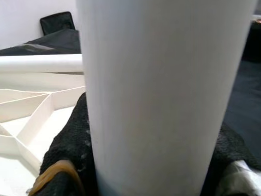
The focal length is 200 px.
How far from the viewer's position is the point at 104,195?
0.06 meters

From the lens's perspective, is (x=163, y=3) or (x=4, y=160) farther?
(x=4, y=160)

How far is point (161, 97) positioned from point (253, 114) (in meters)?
0.33

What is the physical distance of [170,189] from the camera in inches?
2.20

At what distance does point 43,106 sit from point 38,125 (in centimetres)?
3.0

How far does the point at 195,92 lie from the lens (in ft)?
0.17

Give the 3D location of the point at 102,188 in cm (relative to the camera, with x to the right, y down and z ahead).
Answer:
(-0.9, 2.7, 6.0)

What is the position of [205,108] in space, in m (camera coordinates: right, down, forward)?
(0.021, 0.003, 0.056)

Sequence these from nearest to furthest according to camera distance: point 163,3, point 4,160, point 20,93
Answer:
point 163,3, point 4,160, point 20,93

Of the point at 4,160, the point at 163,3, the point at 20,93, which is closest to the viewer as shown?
the point at 163,3

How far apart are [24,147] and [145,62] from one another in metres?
0.21

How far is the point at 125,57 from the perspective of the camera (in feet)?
0.16

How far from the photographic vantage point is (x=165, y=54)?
4.7cm

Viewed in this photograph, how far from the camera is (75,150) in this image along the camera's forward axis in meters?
0.06

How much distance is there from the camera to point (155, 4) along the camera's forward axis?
4.2 centimetres

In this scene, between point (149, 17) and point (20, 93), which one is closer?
point (149, 17)

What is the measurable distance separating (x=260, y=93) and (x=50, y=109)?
1.199 ft

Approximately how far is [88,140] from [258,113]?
341 millimetres

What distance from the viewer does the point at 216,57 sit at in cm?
4.9

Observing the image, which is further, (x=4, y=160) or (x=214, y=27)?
(x=4, y=160)

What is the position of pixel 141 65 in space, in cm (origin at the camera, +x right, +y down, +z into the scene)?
(0.3, -0.8, 4.9)

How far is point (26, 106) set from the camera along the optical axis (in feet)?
0.93
